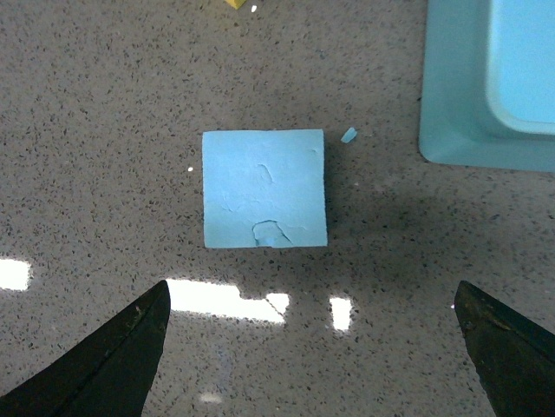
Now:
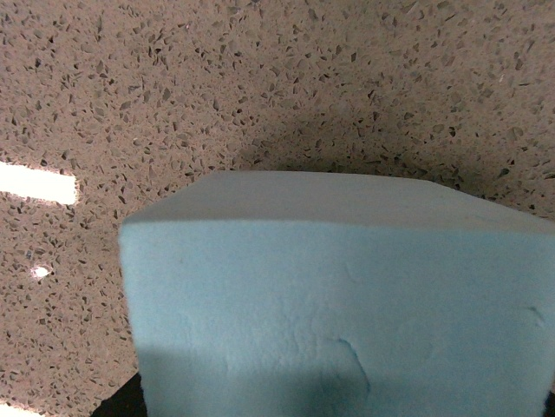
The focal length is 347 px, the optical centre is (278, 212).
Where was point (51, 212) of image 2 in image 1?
out of view
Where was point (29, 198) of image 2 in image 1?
out of view
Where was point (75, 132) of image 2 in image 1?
out of view
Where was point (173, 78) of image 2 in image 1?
out of view
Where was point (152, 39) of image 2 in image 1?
out of view
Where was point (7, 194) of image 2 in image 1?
out of view
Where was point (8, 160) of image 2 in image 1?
out of view
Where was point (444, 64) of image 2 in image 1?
[79, 50]
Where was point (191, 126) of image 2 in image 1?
out of view
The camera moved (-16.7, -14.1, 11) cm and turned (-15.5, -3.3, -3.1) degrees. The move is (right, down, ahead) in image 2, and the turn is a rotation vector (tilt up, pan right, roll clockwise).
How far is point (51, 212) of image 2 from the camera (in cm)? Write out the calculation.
Same point in image 1: out of view, so can't triangulate
Depth by eye ≈ 12.6 cm
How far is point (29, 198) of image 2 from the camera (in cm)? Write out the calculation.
Same point in image 1: out of view, so can't triangulate
Depth by eye ≈ 12.6 cm
